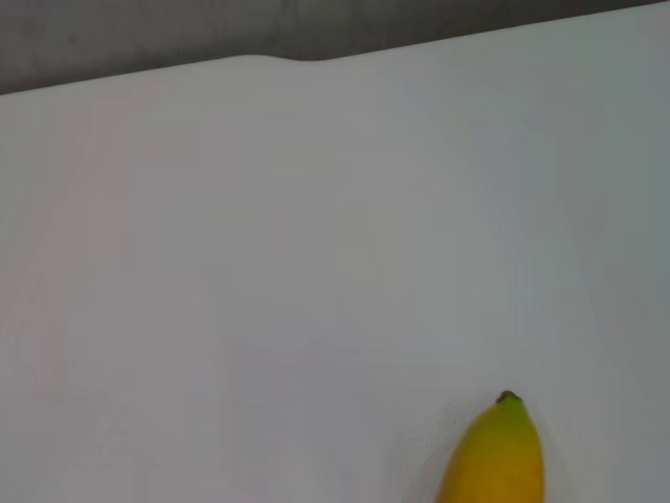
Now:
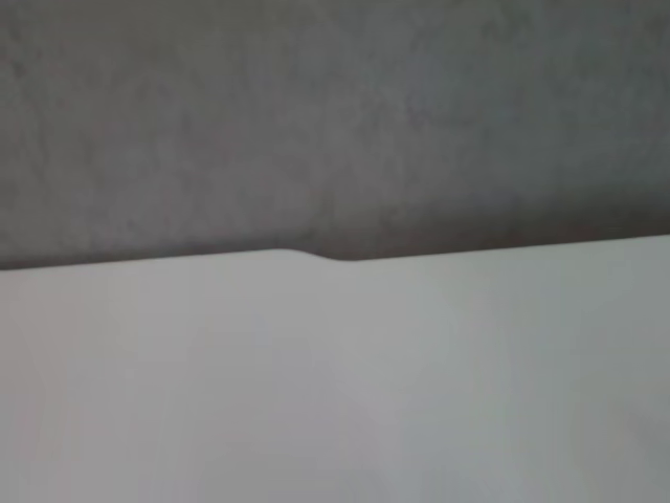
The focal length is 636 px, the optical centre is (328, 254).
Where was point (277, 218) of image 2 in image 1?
[235, 19]
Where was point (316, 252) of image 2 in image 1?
[284, 58]
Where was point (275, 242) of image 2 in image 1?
[237, 50]
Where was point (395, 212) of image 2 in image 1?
[366, 1]
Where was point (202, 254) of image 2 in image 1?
[159, 69]
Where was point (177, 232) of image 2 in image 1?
[126, 44]
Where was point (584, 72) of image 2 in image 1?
out of view
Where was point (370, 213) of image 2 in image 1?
[338, 5]
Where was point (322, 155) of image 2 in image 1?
out of view
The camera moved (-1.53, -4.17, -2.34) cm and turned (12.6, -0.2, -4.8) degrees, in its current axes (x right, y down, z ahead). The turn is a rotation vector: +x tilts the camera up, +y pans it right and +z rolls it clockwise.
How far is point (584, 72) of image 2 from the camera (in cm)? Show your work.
Same point in image 1: out of view, so can't triangulate
Estimated depth ~ 47.5 cm
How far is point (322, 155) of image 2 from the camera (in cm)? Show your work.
Same point in image 1: out of view, so can't triangulate
Estimated depth ~ 50.0 cm
